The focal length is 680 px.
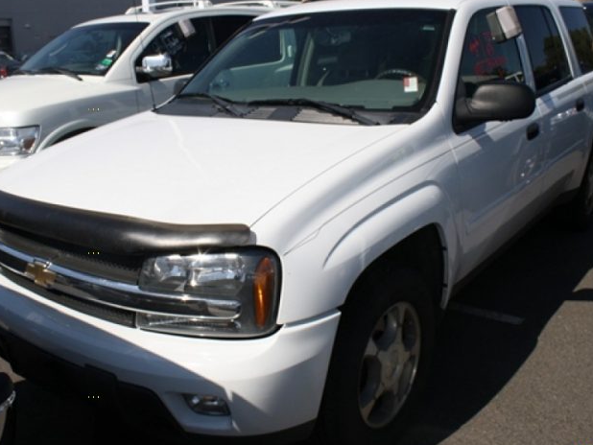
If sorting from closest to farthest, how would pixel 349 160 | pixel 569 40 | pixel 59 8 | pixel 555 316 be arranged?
pixel 349 160, pixel 555 316, pixel 569 40, pixel 59 8

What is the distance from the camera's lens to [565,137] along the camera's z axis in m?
4.44

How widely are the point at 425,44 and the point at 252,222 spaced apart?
5.52ft

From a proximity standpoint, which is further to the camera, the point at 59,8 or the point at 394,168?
the point at 59,8

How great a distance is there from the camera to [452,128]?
3.14m

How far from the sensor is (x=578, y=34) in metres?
5.16

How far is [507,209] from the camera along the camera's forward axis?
364 cm

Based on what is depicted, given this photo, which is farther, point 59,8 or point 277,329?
point 59,8

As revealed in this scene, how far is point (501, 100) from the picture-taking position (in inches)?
122

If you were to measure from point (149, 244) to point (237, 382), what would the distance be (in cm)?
53

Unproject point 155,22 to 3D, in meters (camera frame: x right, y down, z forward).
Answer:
(-1.36, -1.94, 6.46)

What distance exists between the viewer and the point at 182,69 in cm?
665

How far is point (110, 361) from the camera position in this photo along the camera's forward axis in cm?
230

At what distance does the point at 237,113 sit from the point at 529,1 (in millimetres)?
2265

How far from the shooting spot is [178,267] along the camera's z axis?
2234mm

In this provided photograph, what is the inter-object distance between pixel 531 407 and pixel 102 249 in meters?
2.10

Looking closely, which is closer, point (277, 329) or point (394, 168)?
point (277, 329)

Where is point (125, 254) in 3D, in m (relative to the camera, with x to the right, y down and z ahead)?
(-0.58, 0.11, 2.27)

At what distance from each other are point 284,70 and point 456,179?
4.23 ft

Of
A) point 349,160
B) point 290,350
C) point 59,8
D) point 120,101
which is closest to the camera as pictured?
point 290,350

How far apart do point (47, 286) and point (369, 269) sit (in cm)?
122

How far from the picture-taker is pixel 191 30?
259 inches

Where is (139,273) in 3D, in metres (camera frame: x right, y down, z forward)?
(-0.54, 0.18, 2.30)
